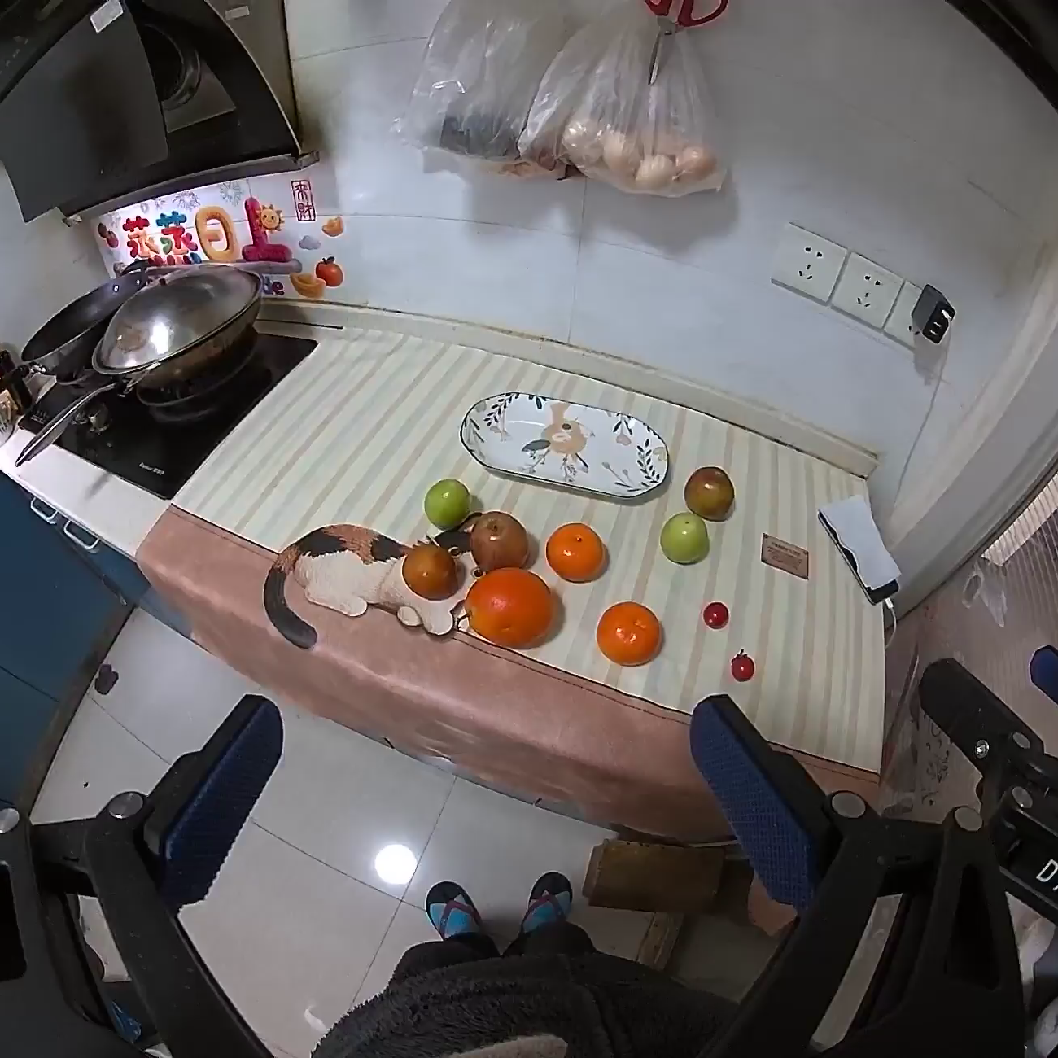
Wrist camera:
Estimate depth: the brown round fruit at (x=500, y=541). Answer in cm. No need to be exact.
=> ~52 centimeters.
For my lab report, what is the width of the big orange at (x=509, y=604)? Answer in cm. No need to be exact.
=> ~9 centimeters.
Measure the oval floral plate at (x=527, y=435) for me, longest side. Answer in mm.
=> ~281 millimeters.
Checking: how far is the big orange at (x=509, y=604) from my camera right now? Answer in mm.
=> ~470 millimeters.
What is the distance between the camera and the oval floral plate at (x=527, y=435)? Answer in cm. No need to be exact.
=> ~67 centimeters.
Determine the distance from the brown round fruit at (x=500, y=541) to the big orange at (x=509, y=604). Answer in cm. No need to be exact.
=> ~8 centimeters.
